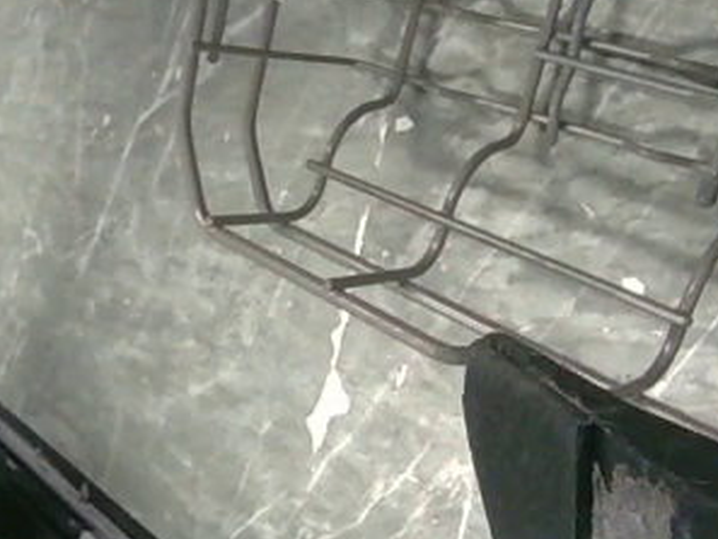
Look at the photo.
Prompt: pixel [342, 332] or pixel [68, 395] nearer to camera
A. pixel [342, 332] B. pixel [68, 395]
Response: A

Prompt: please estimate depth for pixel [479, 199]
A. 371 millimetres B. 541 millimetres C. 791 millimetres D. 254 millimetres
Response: A

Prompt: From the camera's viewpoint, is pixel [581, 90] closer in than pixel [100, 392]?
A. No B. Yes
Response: B

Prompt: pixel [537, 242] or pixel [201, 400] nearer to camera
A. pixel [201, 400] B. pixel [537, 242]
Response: B

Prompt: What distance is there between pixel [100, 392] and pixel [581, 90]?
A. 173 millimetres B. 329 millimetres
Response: B

